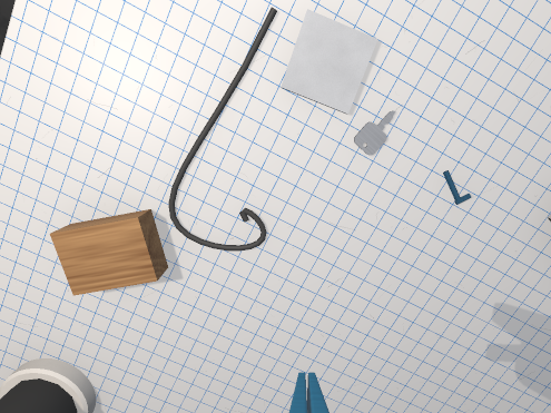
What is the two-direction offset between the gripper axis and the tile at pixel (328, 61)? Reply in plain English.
Shift 23 mm to the right and 129 mm up.

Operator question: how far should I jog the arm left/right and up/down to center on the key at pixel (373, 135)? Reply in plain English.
About 63 mm to the right and 73 mm up.

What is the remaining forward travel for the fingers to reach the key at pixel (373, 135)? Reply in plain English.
235 mm more.

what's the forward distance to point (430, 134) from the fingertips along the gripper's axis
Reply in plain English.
240 mm more.

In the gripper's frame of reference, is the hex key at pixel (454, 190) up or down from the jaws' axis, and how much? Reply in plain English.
26 mm up relative to the gripper axis.

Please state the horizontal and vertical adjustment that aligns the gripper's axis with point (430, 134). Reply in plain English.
Correction is 113 mm to the right and 74 mm up.

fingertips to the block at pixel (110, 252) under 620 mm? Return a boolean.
True

